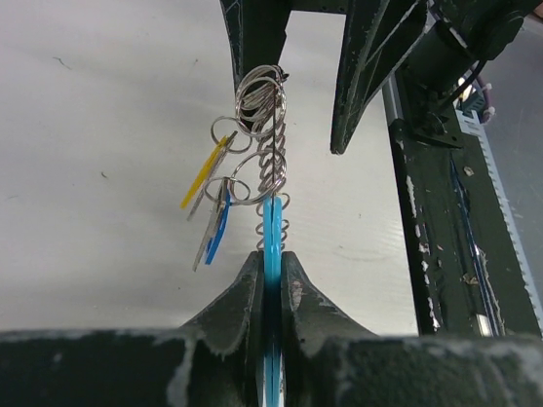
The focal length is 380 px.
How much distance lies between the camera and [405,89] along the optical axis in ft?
1.404

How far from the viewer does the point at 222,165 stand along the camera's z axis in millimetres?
289

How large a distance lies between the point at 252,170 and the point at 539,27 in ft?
2.324

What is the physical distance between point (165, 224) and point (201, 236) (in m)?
0.026

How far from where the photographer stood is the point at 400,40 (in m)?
0.184

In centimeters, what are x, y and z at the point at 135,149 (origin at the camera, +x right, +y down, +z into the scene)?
(-10.2, -4.1, 28.8)

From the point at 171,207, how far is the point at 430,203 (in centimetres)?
24.2

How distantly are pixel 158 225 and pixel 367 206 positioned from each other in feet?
0.587

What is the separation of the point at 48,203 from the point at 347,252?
217 millimetres

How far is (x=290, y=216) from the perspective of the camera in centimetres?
30.4

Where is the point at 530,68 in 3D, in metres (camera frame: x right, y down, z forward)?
(0.409, -0.213, 0.589)

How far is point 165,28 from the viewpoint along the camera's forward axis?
1.198 feet

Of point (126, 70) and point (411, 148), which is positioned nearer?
point (126, 70)

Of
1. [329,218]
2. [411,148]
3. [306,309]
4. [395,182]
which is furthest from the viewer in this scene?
[411,148]

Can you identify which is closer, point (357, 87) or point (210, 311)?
point (210, 311)

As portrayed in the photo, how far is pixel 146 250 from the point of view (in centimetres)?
25.3

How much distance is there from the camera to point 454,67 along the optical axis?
0.404 metres

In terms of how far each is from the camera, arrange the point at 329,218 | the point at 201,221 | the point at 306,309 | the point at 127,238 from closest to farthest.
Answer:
the point at 306,309 < the point at 127,238 < the point at 201,221 < the point at 329,218

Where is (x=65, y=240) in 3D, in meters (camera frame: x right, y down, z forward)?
(-0.129, 0.024, 0.239)

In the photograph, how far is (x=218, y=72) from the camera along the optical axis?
0.358 meters

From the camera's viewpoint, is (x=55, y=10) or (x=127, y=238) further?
(x=55, y=10)

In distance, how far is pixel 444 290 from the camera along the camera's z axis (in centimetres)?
31.6

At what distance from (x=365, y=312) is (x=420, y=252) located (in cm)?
8.5
